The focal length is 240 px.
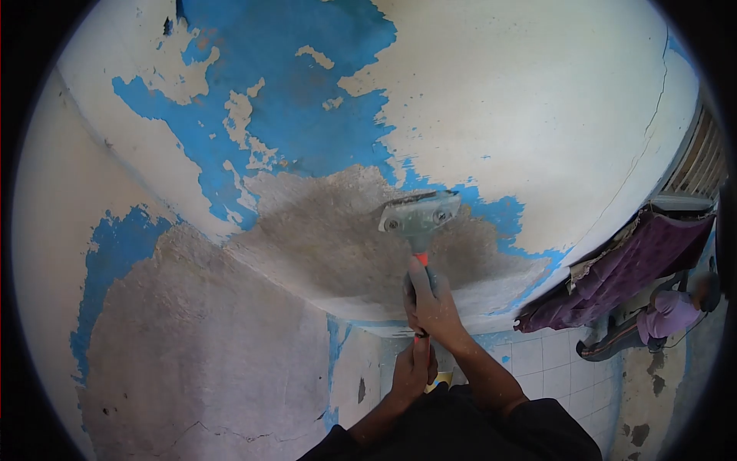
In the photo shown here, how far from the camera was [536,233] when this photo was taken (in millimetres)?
334

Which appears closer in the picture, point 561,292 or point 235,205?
point 235,205

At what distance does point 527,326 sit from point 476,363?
715 millimetres

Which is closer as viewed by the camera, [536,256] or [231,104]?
[231,104]

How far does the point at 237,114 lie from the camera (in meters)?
0.175

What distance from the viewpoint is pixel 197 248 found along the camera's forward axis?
14.91 inches

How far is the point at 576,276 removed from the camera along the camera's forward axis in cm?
41.7

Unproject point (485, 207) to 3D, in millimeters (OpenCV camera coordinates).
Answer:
(150, -43, 293)

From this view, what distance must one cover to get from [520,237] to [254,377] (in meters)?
0.674

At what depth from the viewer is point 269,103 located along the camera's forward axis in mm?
169

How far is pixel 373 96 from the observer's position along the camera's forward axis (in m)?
0.169

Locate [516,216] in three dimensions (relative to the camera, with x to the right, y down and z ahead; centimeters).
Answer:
(20.9, -3.4, 30.1)

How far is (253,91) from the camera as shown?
0.155 m

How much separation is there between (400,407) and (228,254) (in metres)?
0.475

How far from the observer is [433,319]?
28.3 cm

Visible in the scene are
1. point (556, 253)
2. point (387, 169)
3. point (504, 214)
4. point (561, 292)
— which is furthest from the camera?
point (561, 292)

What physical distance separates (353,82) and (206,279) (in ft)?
1.525

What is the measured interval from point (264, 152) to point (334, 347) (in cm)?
96.8

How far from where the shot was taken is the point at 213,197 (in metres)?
0.291

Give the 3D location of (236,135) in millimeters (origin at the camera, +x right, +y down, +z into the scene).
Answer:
(-142, -107, 197)

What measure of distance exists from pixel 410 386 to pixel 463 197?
0.296 meters

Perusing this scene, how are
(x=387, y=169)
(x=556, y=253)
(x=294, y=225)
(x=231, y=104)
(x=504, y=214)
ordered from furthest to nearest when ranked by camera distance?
(x=556, y=253) > (x=294, y=225) > (x=504, y=214) > (x=387, y=169) > (x=231, y=104)

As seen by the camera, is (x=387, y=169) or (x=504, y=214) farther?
(x=504, y=214)
